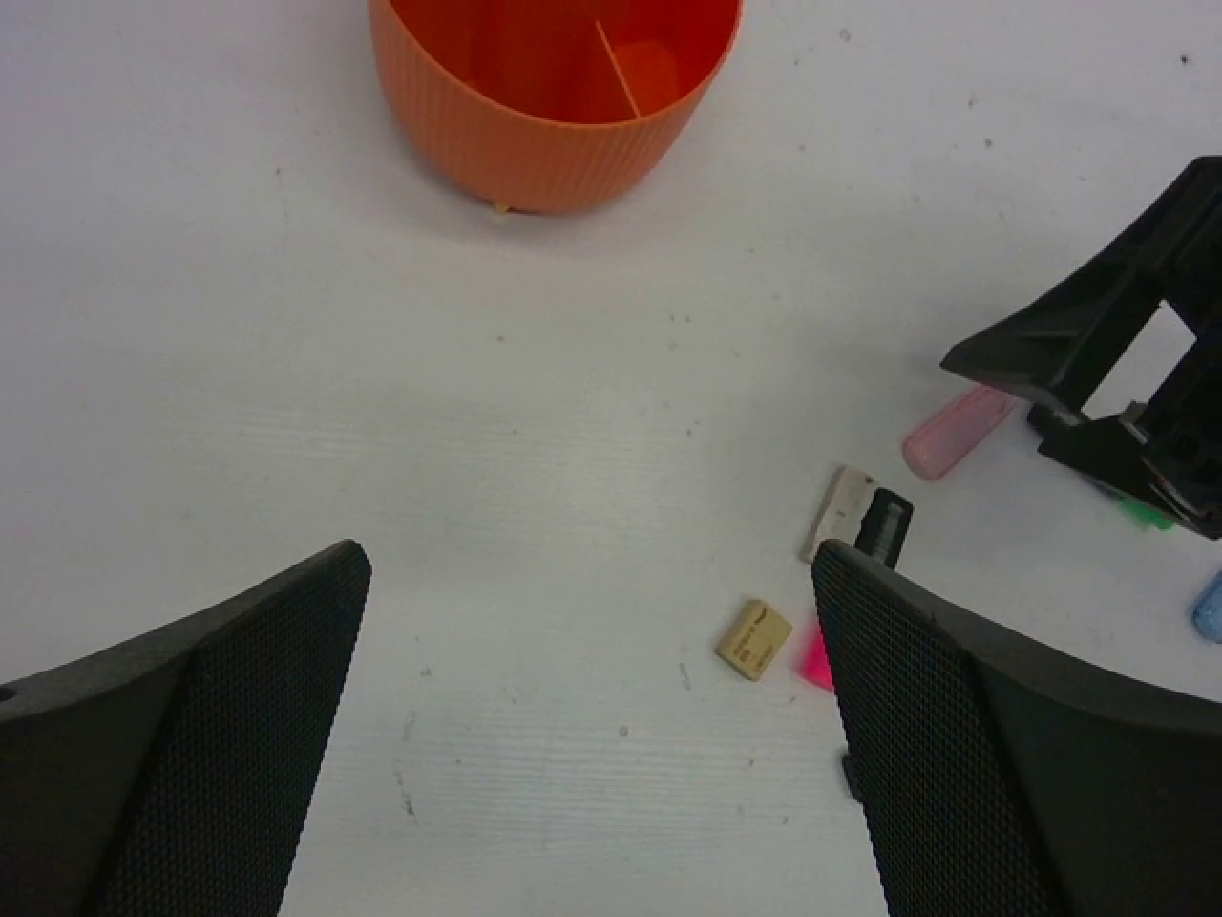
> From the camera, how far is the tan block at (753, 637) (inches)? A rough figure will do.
14 in
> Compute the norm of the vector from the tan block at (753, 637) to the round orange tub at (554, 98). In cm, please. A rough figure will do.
26 cm
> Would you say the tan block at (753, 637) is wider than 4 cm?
nope
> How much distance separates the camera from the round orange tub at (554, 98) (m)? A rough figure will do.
0.32 m
